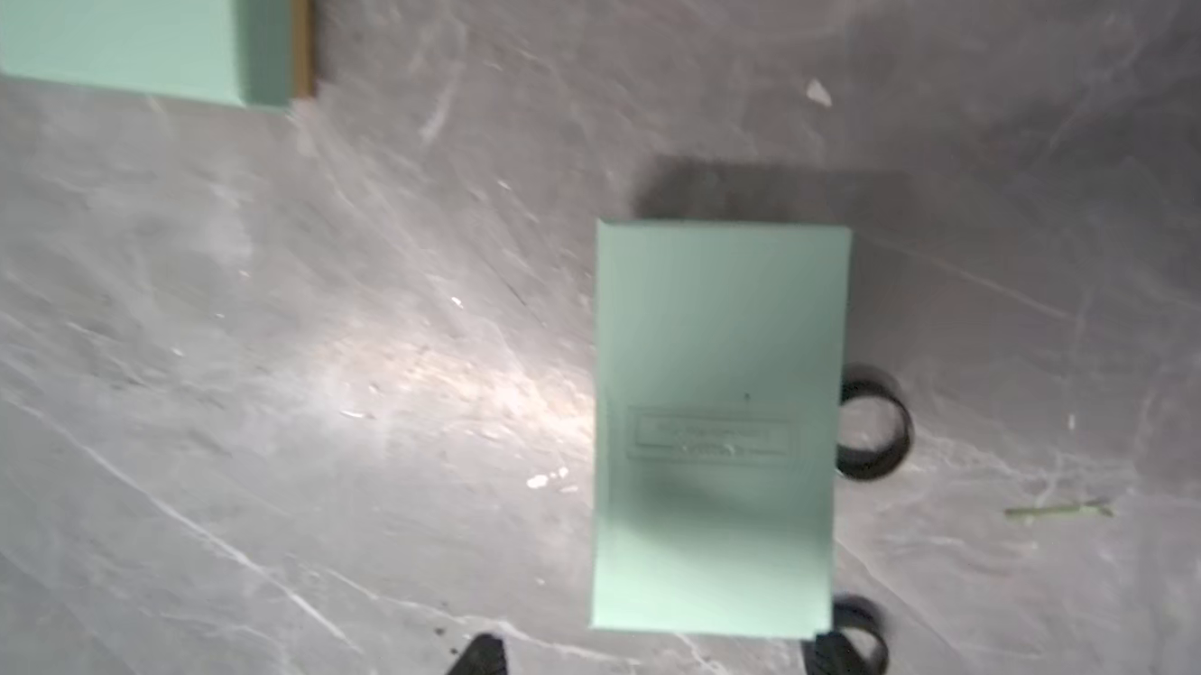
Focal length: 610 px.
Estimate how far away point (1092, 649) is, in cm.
16.6
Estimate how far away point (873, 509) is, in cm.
16.0
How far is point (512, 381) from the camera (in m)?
0.159
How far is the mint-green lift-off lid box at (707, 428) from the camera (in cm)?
11.8
